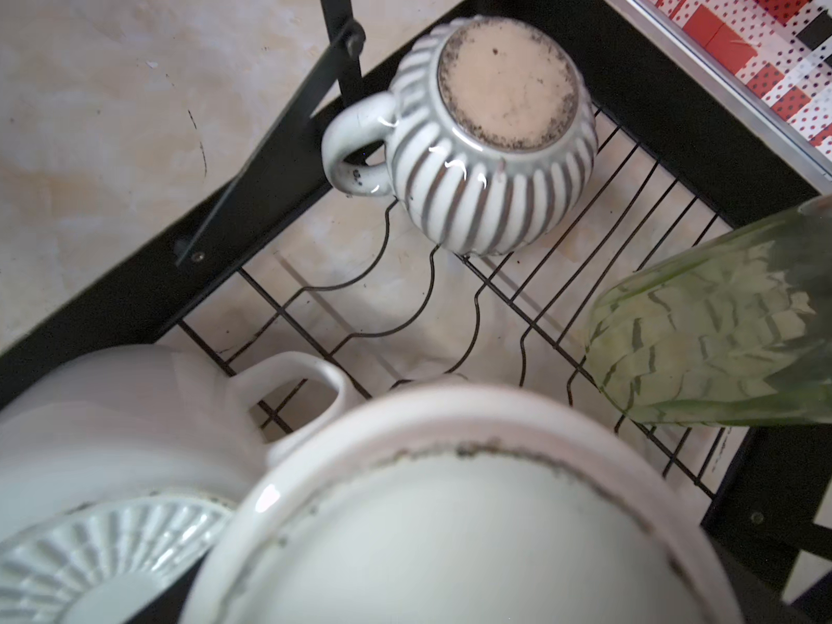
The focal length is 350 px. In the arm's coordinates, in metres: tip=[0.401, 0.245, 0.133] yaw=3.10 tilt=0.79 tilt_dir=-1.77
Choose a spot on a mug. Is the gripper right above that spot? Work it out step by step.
Mug: at (481, 120)
Where the gripper would land: (426, 464)
Offset right in the image ~ 0.009 m
Offset up in the image ~ 0.127 m
Image right, in the arm's axes = (cos(yaw), sin(yaw)) = (cos(3.10), sin(3.10)) = (-0.999, 0.042)
Image up, in the arm's axes = (-sin(yaw), cos(yaw)) = (-0.042, -0.999)
Move = offset right * image right + offset up * image up = 0.009 * (-0.999, 0.042) + 0.127 * (-0.042, -0.999) = (-0.014, -0.126) m
New position = tip + move = (0.401, 0.245) + (-0.014, -0.126) = (0.387, 0.119) m
Distance to move = sqrt((-0.014)**2 + (-0.126)**2) = 0.127 m
Lined up (within 0.02 m)? 0.127 >= 0.02, so no
